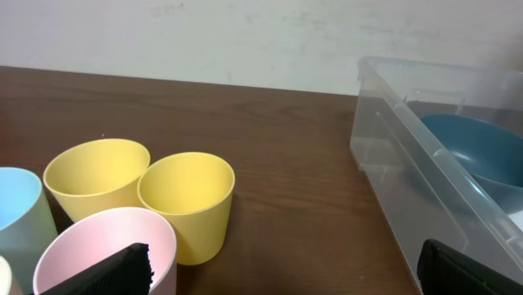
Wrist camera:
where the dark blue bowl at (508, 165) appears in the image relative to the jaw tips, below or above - above
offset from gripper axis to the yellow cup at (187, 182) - 8.9 cm left and 7.1 cm down
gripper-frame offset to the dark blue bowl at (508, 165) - 31.4 cm right, 10.6 cm down and 26.7 cm forward
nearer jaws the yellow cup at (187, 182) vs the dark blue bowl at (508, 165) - the yellow cup
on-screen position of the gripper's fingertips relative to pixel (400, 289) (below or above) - above
